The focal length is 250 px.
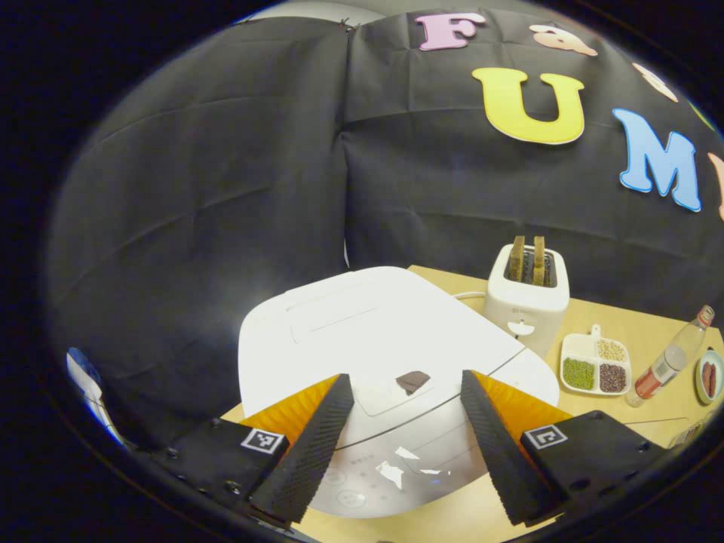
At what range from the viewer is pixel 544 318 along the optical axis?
27.2cm

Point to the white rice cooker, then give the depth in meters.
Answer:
(374, 339), 0.222 meters

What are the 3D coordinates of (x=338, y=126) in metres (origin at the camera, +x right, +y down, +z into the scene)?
(-0.120, -0.652, 0.798)

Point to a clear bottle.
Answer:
[668, 358]

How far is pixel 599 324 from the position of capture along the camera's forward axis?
354 mm

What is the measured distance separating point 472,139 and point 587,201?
385mm

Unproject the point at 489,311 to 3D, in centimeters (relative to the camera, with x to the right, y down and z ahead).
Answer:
(20.2, 7.4, 34.1)

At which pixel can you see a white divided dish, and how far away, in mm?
(595, 366), 255 mm

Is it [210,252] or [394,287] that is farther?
[210,252]

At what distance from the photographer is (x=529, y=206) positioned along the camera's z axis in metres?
0.523

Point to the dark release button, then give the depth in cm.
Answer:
(412, 380), 16.6 cm

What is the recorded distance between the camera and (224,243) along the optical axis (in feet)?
2.171

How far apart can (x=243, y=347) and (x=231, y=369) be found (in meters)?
0.715

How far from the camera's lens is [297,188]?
0.787m

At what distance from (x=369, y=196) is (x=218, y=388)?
39.83 inches

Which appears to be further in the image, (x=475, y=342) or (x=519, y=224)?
(x=519, y=224)

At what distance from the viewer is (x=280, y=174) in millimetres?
726

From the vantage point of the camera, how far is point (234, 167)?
60.4cm

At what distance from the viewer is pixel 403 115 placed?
2.070 ft

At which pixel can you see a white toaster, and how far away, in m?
(527, 298), 0.287 m

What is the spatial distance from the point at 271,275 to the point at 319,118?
68.5 cm
